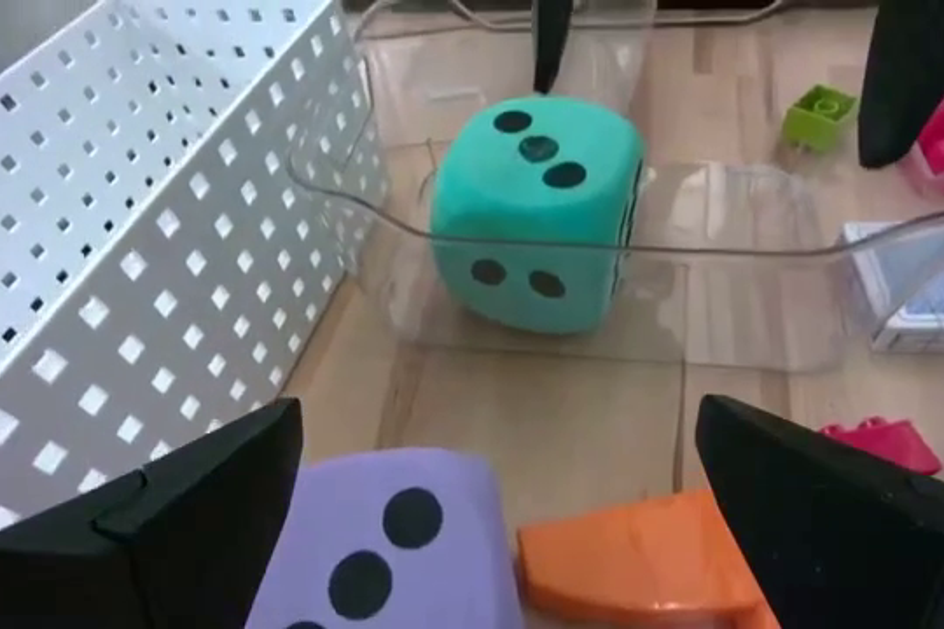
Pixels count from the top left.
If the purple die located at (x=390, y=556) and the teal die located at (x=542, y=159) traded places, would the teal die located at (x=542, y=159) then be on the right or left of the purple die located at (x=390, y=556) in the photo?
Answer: Left
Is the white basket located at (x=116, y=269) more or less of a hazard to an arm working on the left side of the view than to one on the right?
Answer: More
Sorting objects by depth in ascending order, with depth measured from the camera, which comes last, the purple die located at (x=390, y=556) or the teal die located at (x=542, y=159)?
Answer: The teal die
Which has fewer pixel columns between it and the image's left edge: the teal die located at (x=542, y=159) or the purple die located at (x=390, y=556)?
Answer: The purple die
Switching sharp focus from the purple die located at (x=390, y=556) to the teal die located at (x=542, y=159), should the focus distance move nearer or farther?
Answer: Farther
